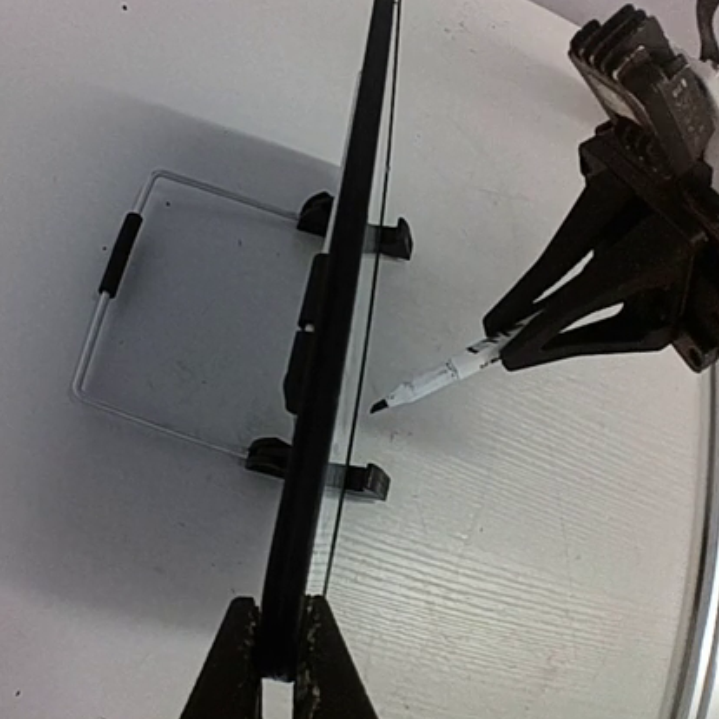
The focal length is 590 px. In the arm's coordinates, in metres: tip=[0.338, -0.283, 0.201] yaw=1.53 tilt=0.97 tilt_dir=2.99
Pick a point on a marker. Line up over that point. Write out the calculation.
Marker: pixel (478, 356)
Where the gripper would land: (223, 619)
Offset right in the picture: about 0.087 m
Offset up in the picture: about 0.094 m
Picture right, in the arm's axes = (cos(yaw), sin(yaw)) = (cos(1.53), sin(1.53)) = (0.041, 0.999)
Picture up, in the arm's axes = (-sin(yaw), cos(yaw)) = (-0.999, 0.041)
Move = offset right * picture right + offset up * picture up = 0.087 * (0.041, 0.999) + 0.094 * (-0.999, 0.041) = (-0.090, 0.091) m
New position = tip + move = (0.338, -0.283) + (-0.090, 0.091) = (0.248, -0.192) m
Distance to move = sqrt((-0.090)^2 + 0.091^2) = 0.128 m
Lined up to begin with (within 0.02 m)? 0.128 >= 0.02, so no
